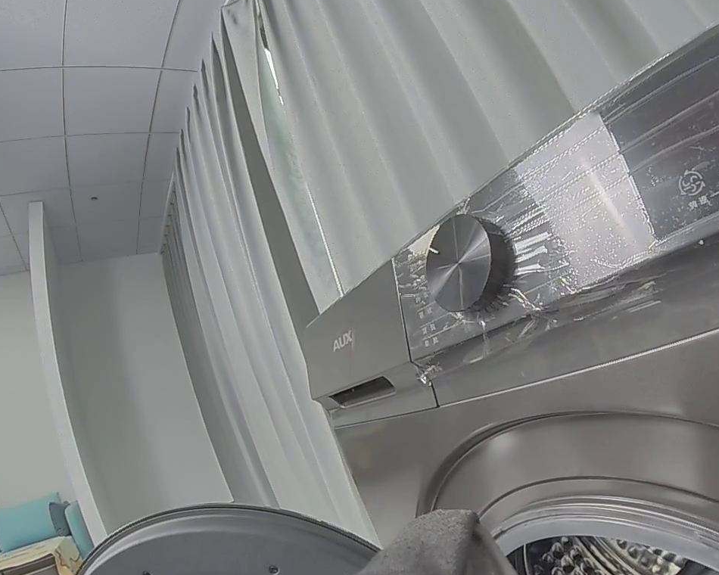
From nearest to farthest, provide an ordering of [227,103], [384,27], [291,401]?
[384,27]
[291,401]
[227,103]

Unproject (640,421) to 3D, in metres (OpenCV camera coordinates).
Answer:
(0.143, 0.069, 0.162)

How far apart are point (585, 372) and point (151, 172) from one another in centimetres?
371.0

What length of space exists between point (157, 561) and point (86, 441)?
391.1 cm

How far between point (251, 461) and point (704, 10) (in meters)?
2.766

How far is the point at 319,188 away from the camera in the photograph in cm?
138.3

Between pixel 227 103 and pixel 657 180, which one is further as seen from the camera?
pixel 227 103

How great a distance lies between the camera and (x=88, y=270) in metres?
3.946

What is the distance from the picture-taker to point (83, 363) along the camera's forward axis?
352.9 centimetres

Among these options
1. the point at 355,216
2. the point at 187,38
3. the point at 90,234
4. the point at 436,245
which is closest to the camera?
the point at 436,245

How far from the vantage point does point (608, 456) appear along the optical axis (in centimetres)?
18.2

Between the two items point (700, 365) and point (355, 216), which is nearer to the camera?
point (700, 365)

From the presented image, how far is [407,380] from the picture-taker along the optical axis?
30.4cm

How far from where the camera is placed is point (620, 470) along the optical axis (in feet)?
0.580

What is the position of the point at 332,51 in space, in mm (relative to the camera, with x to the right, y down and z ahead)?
(-115, -795, 1245)

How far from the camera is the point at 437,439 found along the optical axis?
0.955ft

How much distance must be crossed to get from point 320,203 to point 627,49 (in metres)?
1.046

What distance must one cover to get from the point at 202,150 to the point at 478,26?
1881 millimetres

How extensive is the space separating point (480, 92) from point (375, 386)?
2.498ft

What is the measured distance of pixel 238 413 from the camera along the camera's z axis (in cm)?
233.2

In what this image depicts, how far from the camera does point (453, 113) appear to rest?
88.8 cm

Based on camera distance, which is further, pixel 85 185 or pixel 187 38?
pixel 85 185

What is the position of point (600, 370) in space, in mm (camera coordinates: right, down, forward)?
(120, 42, 172)
